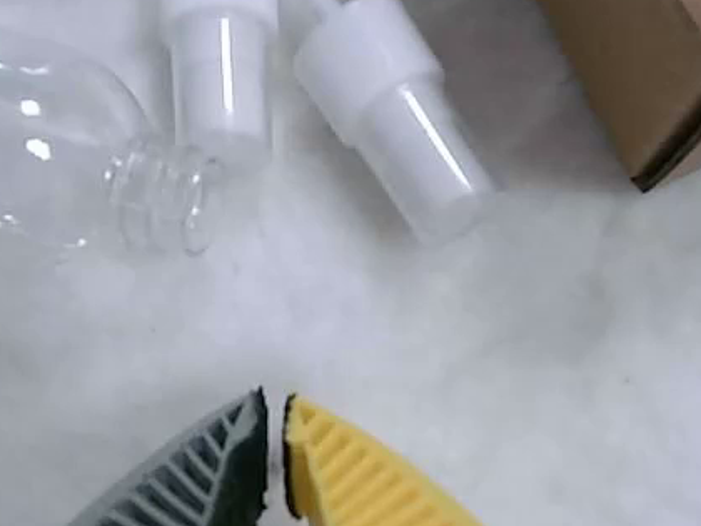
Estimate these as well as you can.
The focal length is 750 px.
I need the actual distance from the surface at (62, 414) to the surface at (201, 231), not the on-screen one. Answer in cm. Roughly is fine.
Around 5 cm, point to point.
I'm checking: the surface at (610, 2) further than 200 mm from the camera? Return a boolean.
false
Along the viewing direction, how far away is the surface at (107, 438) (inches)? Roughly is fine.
Its depth is about 6 in.
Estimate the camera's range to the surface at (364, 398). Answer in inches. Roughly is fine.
Maybe 5 in.
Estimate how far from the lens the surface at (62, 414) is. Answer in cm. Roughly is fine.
About 15 cm.
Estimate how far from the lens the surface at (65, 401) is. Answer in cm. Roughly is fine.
15 cm, roughly.
